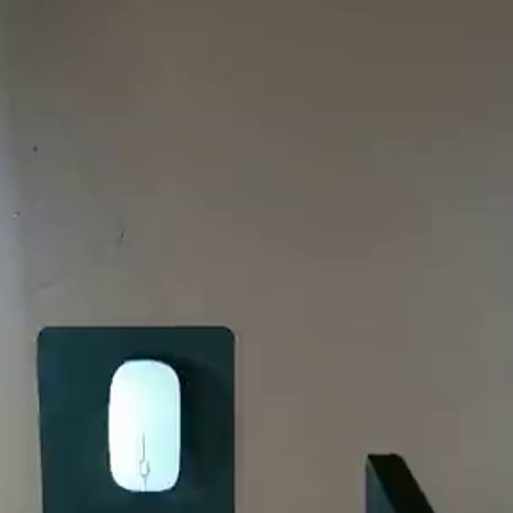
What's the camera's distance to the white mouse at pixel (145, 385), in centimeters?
About 55.6 centimeters.

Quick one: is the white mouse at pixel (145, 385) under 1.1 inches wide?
No.

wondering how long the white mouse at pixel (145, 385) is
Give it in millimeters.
About 110 millimeters.

